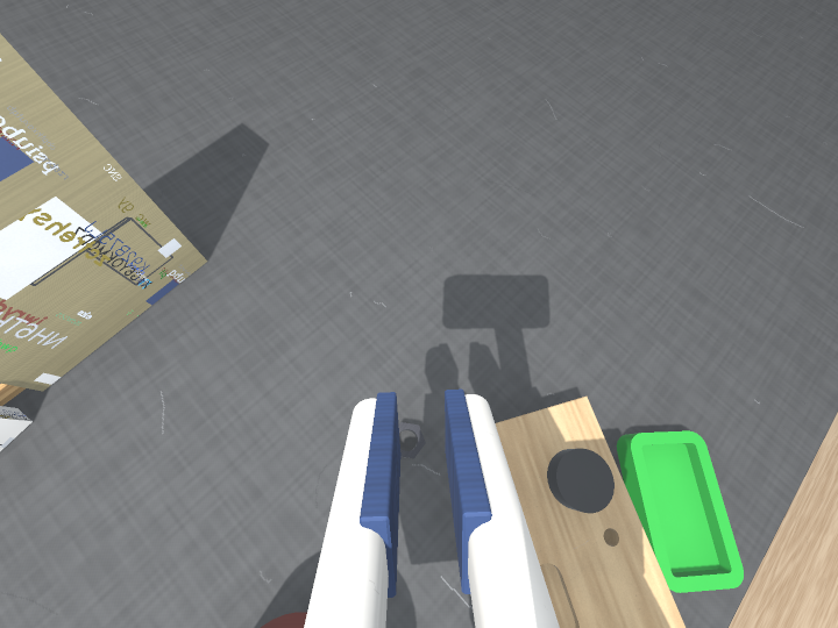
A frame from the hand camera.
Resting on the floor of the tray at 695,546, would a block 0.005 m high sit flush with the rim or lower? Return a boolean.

True

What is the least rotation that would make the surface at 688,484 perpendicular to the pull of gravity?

0°.

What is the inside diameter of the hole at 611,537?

0.008 m.

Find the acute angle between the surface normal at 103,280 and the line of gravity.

90°.

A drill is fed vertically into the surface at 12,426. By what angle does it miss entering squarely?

89°.

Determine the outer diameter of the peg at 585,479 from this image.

0.031 m.

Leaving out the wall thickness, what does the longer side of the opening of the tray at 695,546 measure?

0.068 m.

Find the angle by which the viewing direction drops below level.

68°.

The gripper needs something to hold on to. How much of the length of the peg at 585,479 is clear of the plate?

0.012 m.

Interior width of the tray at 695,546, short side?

0.036 m.

